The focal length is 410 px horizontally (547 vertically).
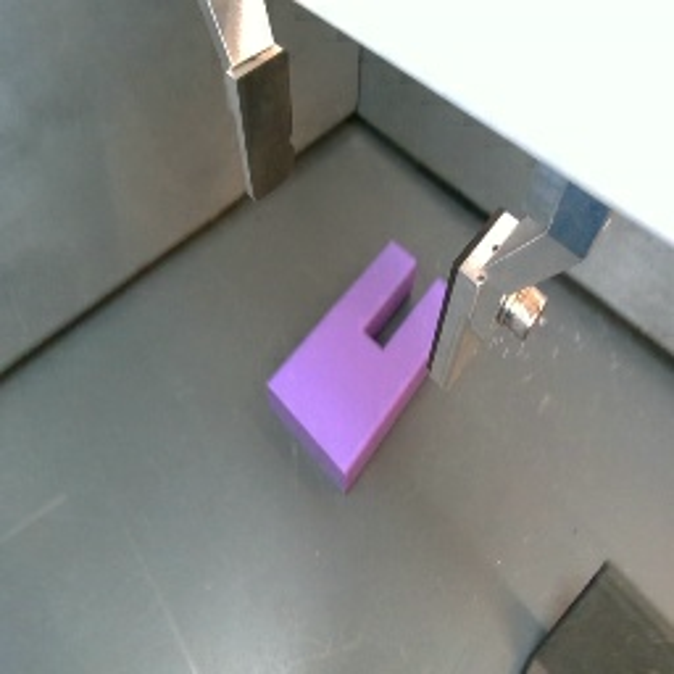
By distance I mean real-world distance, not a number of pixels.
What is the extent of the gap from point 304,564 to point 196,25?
0.247 m

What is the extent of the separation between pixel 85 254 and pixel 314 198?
147mm

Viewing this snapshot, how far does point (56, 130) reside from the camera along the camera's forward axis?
0.225 metres

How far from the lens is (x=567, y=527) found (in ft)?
0.617

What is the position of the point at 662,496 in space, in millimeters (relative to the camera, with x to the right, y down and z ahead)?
(159, 57, 194)

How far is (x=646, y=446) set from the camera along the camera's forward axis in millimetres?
206

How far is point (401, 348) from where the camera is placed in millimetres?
209

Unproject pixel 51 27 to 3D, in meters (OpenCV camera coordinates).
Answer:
(-0.151, -0.126, 0.221)

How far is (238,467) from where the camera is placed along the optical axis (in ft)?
0.664

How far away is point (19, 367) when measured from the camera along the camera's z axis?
0.229m

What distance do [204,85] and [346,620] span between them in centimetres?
24.6

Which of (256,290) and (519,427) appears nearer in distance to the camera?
(519,427)

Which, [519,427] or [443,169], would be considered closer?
[519,427]

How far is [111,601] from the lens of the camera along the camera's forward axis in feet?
0.576

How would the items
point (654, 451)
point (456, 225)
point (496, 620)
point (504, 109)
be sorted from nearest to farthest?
1. point (504, 109)
2. point (496, 620)
3. point (654, 451)
4. point (456, 225)

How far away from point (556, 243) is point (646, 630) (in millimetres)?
119

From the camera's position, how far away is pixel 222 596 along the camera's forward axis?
176 millimetres

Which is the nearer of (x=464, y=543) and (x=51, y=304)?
(x=464, y=543)

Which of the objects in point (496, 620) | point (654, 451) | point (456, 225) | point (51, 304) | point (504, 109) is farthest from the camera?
point (456, 225)

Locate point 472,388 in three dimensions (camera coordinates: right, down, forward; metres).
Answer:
(0.077, 0.021, 0.221)

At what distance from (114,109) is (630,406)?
0.313 meters

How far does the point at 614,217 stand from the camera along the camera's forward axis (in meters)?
0.233

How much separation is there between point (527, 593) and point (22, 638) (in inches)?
8.41
